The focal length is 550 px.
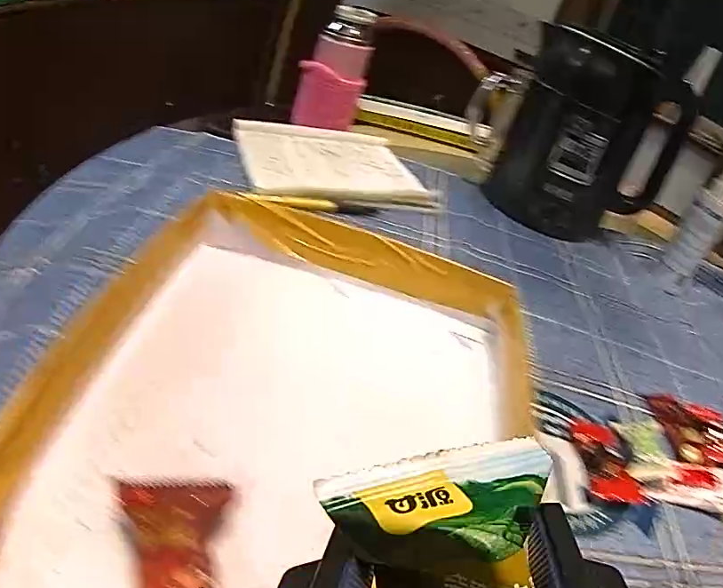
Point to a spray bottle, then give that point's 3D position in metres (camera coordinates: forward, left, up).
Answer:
(709, 213), at (0.529, -0.388, 0.106)

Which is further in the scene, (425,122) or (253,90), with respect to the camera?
(253,90)

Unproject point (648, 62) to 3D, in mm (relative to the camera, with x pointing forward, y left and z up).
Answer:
(509, -302, 271)

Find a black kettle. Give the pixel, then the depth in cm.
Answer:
(584, 142), 54.0 cm

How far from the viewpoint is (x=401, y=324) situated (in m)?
0.370

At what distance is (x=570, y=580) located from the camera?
0.079 meters

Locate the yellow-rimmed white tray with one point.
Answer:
(318, 240)

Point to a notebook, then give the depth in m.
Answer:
[327, 169], 0.562 m

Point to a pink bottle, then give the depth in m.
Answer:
[336, 71], 0.662 m

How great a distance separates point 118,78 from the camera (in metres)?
1.236

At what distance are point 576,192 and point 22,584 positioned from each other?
0.594 m

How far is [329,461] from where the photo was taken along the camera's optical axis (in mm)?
262

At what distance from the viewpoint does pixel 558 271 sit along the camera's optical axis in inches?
20.72

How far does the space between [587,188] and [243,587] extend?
0.533 m

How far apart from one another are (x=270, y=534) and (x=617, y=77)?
54.6 centimetres

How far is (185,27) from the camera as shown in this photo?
131.5 centimetres

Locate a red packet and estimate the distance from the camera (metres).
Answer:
(171,551), 0.171 metres

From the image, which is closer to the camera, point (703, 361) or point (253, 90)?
point (703, 361)

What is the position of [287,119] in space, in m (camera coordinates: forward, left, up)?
(0.758, 0.111, 0.251)

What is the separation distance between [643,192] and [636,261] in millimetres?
89

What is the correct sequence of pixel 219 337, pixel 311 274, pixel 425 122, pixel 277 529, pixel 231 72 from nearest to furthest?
pixel 277 529 → pixel 219 337 → pixel 311 274 → pixel 425 122 → pixel 231 72

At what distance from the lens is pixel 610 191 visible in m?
0.584

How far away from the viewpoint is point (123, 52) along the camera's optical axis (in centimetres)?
119.9
